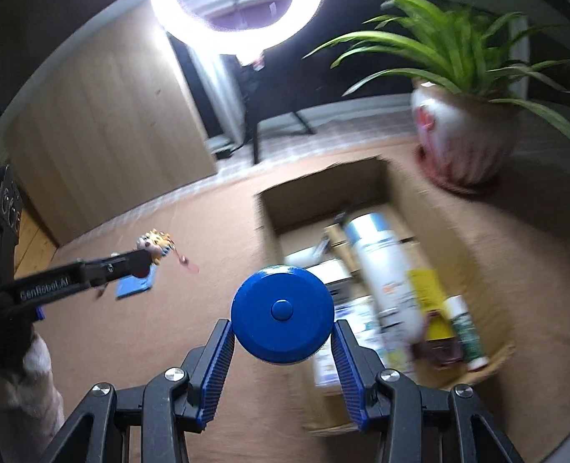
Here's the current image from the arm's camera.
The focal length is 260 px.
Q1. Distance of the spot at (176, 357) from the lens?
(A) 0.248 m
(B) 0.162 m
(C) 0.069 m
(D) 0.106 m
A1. (A)

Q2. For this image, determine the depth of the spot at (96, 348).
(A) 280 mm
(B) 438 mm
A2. (A)

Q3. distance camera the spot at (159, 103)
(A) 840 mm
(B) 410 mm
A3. (B)

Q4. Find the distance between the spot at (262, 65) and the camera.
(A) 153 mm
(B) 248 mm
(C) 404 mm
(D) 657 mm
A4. (C)

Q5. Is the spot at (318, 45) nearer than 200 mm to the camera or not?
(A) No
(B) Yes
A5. (A)

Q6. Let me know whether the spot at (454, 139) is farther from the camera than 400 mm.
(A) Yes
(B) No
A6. (B)

